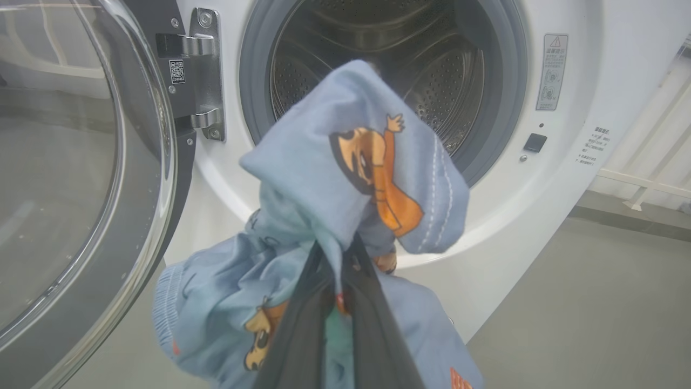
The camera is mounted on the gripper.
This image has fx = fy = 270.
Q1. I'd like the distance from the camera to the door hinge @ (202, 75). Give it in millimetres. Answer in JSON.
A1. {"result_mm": 266}

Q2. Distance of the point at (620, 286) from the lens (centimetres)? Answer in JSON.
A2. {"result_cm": 82.8}

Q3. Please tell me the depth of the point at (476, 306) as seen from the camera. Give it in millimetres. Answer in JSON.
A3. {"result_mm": 461}

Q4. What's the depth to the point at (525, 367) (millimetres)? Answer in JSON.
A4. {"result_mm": 543}

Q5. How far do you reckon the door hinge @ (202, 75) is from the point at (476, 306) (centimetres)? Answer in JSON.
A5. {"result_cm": 53.0}

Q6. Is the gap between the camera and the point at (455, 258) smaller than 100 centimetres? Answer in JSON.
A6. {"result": true}

